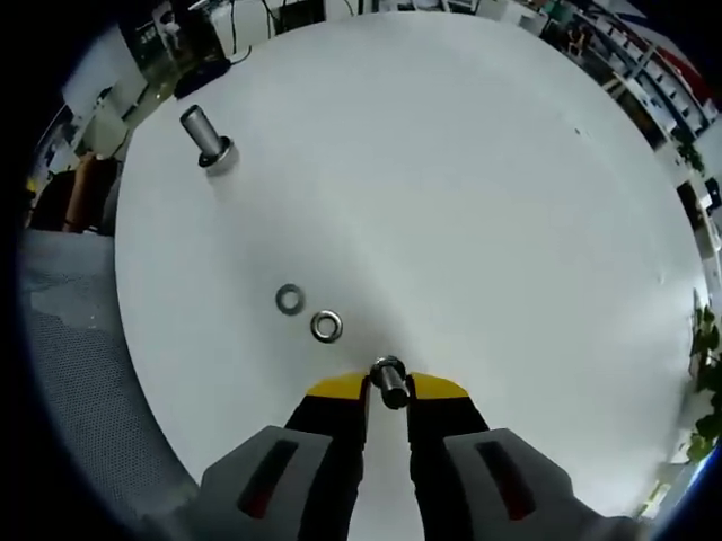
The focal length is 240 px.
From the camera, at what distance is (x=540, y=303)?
5.66 inches

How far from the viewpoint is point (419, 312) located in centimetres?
14.1

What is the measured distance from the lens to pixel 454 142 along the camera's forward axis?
6.95 inches

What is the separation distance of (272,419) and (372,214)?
152 mm

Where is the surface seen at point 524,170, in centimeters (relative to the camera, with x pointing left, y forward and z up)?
(-13.2, 17.4, 9.0)

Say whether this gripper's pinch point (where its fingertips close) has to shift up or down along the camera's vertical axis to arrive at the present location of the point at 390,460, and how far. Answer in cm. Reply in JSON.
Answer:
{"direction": "down", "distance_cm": 6.6}

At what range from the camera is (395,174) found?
0.542 feet

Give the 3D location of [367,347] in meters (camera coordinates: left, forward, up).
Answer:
(0.006, 0.135, -0.046)

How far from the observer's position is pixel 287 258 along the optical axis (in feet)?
0.48

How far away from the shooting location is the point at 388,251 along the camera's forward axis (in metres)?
0.15

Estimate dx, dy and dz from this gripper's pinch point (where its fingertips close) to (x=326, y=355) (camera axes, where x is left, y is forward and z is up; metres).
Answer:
(0.042, 0.005, 0.004)

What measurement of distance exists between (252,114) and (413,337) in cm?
25.9

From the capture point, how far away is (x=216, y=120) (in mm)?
186

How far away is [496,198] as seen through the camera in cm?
16.3

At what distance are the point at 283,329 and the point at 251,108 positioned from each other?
0.763 ft

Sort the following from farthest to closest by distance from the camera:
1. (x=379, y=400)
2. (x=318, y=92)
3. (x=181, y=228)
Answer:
(x=318, y=92) → (x=181, y=228) → (x=379, y=400)

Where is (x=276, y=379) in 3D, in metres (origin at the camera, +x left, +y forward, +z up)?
(0.063, 0.127, -0.068)

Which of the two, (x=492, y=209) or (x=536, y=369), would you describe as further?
(x=492, y=209)

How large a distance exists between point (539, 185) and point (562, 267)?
7.7 centimetres

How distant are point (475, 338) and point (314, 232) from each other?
124 millimetres

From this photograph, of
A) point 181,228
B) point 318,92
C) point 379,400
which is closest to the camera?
point 379,400

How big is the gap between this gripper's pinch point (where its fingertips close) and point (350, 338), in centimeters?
3.2

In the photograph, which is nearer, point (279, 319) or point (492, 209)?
point (279, 319)

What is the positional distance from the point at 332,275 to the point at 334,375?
0.201 ft

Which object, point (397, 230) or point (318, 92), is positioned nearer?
point (397, 230)

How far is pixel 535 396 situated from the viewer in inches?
4.98

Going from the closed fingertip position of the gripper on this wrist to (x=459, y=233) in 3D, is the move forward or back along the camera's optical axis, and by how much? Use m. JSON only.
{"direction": "forward", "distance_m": 0.027}
